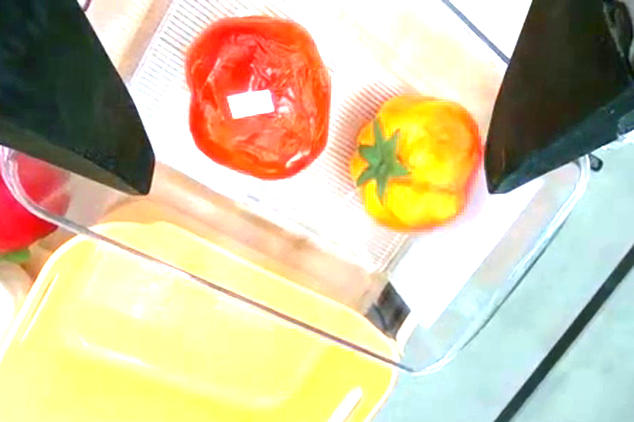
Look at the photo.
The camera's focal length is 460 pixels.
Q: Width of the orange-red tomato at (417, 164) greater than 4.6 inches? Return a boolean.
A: false
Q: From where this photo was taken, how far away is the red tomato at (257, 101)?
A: 8.5 inches
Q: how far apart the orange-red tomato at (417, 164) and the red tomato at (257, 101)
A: 3.5 inches
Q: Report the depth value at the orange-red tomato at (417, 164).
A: 9.7 inches
